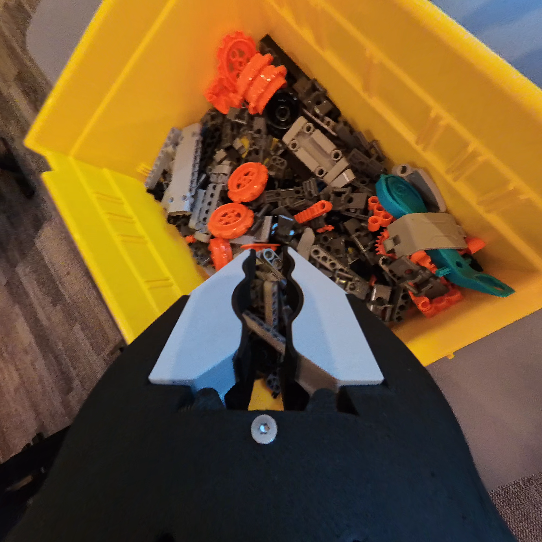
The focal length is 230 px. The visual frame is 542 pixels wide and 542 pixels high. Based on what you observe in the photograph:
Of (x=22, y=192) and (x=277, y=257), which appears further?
(x=22, y=192)

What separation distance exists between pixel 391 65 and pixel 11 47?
2.841 m

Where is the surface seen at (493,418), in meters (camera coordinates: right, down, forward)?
(0.157, 0.104, 0.161)

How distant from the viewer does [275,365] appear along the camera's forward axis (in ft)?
0.612

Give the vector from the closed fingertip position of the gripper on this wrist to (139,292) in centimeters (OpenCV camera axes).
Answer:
(-9.5, 3.0, 1.1)

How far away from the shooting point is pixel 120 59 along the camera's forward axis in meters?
0.165

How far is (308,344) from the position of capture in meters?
0.074

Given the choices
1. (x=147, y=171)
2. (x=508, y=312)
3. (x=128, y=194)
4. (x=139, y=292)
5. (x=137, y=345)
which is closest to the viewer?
(x=137, y=345)

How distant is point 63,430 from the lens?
902 millimetres

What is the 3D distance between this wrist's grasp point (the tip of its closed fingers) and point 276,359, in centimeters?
9.6

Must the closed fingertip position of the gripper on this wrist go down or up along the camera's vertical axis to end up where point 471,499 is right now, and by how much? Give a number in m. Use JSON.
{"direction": "down", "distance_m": 0.058}

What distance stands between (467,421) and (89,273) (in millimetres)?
1734

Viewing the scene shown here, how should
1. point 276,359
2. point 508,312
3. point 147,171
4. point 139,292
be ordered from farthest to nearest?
point 147,171, point 276,359, point 139,292, point 508,312

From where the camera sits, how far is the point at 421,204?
14.8 cm

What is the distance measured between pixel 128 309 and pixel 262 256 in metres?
0.098

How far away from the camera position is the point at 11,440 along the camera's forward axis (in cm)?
169.5

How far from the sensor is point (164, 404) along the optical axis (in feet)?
0.192

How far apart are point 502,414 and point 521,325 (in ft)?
0.210

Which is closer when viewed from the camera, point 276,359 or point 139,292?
point 139,292

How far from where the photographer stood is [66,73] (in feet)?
0.516

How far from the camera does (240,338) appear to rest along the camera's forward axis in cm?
7.6

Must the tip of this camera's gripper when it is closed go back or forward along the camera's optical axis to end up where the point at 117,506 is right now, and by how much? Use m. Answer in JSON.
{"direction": "back", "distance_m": 0.113}

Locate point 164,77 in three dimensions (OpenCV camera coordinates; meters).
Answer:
(-0.088, -0.160, 0.188)

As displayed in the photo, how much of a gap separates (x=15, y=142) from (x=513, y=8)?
255.9cm

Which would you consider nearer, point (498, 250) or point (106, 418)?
point (106, 418)

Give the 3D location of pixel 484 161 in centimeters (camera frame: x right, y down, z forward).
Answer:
(9.6, -4.9, 10.2)

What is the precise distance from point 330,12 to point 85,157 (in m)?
0.216
